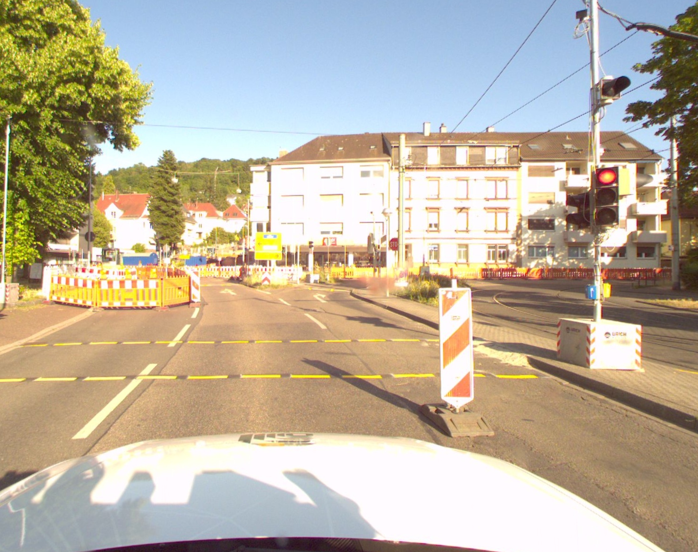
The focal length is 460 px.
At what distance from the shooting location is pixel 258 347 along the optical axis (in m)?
8.14

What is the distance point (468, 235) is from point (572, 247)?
10.4 metres

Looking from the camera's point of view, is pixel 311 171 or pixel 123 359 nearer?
pixel 123 359

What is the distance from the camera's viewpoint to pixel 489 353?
820 cm

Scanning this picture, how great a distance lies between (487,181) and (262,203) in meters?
23.7

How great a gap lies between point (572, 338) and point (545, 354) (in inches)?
22.8

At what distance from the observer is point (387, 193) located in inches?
1918

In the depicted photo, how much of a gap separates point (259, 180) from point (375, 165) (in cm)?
1273

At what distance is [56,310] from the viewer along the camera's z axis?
1325cm

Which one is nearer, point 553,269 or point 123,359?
point 123,359

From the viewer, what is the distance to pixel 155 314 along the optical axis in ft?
43.0

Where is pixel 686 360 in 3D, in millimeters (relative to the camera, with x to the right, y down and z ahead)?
(5437, 1364, 8735)

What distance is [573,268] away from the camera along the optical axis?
4448 cm

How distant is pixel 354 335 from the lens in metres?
9.76

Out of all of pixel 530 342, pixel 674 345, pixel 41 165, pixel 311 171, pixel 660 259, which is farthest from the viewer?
pixel 660 259

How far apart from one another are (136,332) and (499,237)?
1780 inches

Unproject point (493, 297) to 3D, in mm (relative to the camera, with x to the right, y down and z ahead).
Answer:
(6605, 957, 23401)

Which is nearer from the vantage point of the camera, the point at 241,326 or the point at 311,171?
the point at 241,326

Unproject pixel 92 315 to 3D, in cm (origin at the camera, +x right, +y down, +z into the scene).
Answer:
(-785, 121, 1287)

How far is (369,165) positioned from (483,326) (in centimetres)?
3987

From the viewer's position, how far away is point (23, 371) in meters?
5.95

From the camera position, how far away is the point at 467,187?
49.9 metres

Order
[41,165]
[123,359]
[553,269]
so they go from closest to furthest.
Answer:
[123,359] → [41,165] → [553,269]
